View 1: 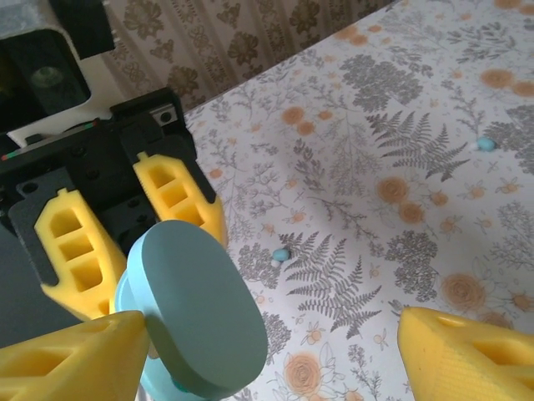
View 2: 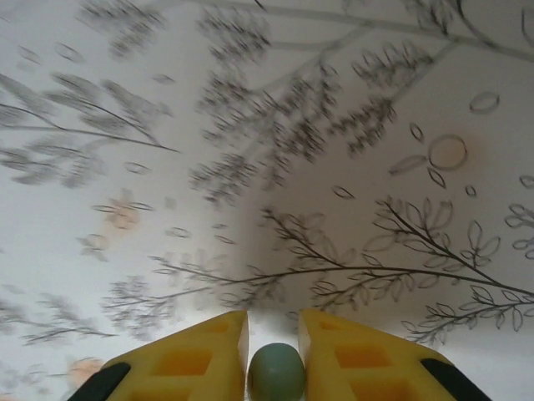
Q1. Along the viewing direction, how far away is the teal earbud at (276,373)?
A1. 7.9 centimeters

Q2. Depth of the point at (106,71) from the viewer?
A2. 9.2 centimeters

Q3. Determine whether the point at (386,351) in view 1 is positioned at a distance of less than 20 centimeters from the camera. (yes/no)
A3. No

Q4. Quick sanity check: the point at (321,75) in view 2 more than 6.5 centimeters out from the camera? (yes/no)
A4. Yes

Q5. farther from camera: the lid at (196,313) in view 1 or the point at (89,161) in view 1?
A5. The point at (89,161) in view 1

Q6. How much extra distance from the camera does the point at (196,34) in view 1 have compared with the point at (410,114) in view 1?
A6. 12.6 centimeters

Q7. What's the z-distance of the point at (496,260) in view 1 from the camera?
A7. 35.4 centimeters

